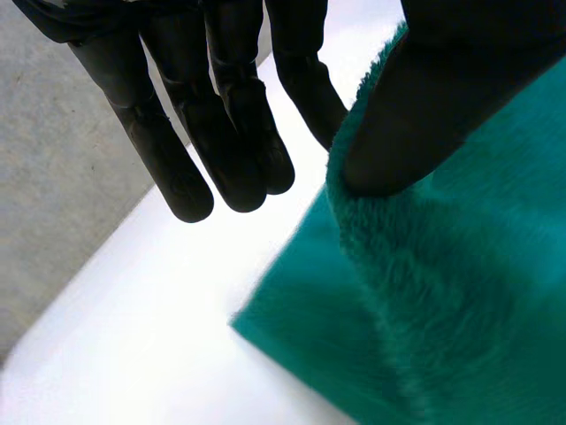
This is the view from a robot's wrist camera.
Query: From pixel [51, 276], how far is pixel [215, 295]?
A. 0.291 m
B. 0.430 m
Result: B. 0.430 m
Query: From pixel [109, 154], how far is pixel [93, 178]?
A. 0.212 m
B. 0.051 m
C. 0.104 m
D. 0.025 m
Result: B. 0.051 m
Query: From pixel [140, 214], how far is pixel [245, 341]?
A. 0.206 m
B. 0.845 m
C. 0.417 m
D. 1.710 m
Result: C. 0.417 m
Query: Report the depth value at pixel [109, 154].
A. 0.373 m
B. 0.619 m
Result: B. 0.619 m
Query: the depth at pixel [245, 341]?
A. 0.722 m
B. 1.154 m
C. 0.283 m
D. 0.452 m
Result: C. 0.283 m
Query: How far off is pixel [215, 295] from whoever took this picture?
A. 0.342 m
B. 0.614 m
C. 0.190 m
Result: A. 0.342 m
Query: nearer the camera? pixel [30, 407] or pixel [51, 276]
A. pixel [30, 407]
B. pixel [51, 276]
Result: A. pixel [30, 407]
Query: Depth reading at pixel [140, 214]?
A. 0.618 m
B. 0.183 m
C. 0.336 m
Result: A. 0.618 m
